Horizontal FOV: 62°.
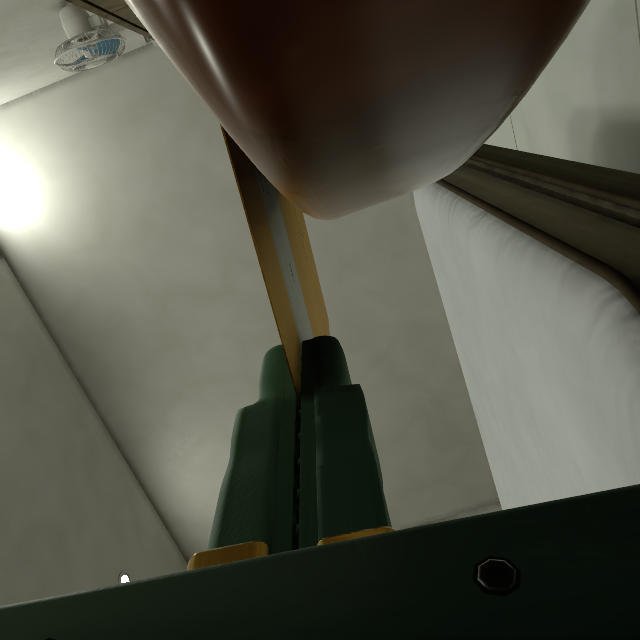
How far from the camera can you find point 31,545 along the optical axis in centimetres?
279.3

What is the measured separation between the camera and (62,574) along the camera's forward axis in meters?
2.939

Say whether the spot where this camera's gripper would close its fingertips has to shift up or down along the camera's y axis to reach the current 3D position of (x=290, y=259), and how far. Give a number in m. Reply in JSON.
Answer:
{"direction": "up", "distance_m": 0.034}

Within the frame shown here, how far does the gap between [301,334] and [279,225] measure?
0.034 m

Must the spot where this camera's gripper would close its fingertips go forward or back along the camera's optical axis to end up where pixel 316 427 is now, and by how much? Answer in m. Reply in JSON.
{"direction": "back", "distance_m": 0.045}

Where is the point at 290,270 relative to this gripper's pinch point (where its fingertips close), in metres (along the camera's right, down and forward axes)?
(-0.006, -0.030, 0.009)

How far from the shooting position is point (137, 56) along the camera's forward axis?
9.647 feet

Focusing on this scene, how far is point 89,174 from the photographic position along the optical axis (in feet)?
10.394

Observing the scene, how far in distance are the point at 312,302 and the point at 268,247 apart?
0.095m

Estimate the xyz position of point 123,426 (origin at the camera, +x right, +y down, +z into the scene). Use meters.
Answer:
(-1.420, 0.769, 3.820)

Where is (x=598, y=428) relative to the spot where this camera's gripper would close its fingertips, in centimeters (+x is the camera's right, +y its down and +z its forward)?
(21.1, 6.6, 24.2)

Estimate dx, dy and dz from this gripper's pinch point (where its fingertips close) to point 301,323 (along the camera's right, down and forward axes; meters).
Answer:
(-0.002, -0.013, 0.008)

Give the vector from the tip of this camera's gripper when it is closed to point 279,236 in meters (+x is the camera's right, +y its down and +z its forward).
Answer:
(-0.008, -0.038, 0.000)

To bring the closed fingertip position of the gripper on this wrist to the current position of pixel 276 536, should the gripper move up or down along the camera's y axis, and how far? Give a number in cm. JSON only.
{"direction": "down", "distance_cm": 2.0}

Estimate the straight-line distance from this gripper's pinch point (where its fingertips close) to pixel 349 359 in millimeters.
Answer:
3526

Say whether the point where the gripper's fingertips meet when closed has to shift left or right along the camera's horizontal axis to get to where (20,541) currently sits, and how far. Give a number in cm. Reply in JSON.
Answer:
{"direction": "left", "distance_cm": 154.3}

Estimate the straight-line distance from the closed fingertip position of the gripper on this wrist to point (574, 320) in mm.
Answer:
291

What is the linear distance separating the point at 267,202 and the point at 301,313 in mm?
39

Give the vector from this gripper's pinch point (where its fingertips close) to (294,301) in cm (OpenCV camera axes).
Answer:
(-0.4, -2.0, 0.2)

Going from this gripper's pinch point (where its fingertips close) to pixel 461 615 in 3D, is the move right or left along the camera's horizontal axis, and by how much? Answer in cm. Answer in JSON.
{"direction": "right", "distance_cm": 1.7}
